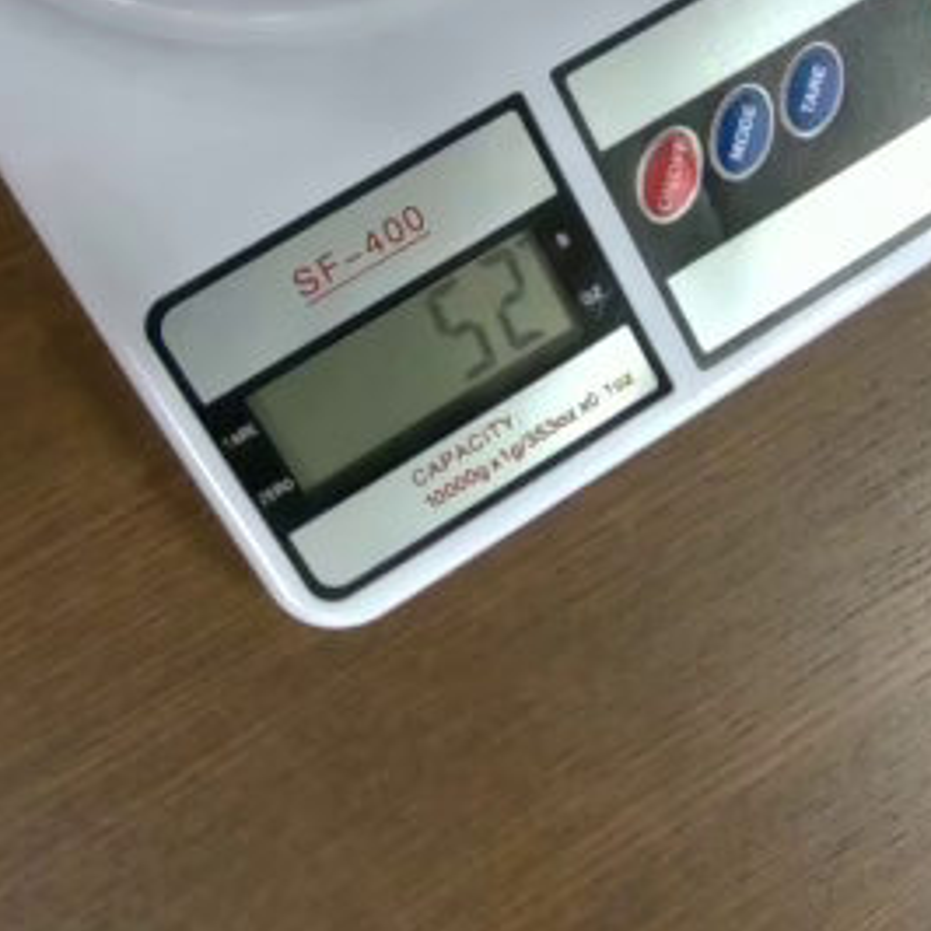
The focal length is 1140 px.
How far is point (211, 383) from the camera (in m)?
0.173
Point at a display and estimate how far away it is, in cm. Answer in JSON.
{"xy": [477, 327], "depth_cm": 18.1}
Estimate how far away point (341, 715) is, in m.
0.197
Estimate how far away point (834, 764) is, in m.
0.215
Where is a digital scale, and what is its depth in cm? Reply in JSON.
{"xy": [460, 57], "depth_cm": 17.5}
